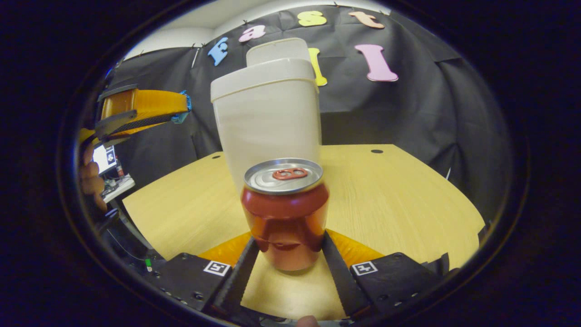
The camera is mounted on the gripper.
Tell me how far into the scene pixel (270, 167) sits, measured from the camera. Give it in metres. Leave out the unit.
0.110
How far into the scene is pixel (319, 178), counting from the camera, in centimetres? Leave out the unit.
9.1
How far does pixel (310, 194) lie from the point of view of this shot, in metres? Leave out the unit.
0.087
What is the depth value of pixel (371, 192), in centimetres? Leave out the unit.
28.0
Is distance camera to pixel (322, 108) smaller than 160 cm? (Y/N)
Y.
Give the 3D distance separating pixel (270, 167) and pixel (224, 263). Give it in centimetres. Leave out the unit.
9.1
